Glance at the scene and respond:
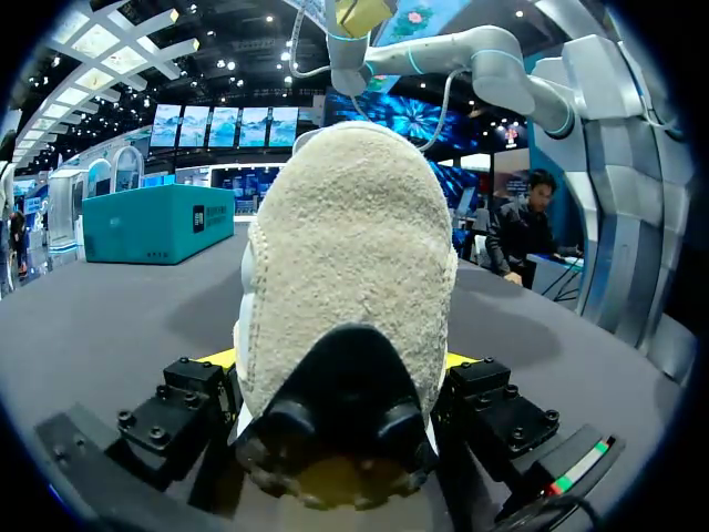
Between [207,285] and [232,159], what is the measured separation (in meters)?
5.120

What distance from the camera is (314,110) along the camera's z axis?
4102 millimetres

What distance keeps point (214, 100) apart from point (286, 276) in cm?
587.2

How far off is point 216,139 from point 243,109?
0.875 metres

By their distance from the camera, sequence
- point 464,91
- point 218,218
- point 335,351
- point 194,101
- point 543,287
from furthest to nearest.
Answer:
point 194,101 → point 464,91 → point 543,287 → point 218,218 → point 335,351

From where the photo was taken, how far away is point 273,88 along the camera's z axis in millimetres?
3608

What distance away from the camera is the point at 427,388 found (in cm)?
6.1

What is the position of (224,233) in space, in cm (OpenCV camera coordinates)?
(-33.5, -8.8, 57.4)

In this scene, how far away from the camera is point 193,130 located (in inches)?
149.47

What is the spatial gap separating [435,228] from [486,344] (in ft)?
0.525

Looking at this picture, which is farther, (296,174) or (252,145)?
(252,145)

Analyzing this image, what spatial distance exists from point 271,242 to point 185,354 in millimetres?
136

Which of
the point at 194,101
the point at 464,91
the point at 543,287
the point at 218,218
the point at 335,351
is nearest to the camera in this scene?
the point at 335,351

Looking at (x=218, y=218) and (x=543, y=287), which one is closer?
(x=218, y=218)

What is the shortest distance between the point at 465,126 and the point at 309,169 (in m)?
5.010

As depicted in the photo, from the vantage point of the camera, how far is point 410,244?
6.5 cm

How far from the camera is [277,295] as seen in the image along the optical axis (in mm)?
61

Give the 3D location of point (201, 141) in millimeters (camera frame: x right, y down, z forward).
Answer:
(-3264, -2768, 3939)

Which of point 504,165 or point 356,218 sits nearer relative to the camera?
point 356,218

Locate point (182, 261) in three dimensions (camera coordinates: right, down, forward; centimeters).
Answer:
(-30.2, -0.8, 35.2)

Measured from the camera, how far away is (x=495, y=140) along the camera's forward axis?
3747 mm

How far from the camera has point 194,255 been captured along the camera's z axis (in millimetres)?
396

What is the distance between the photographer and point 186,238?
1.185 feet
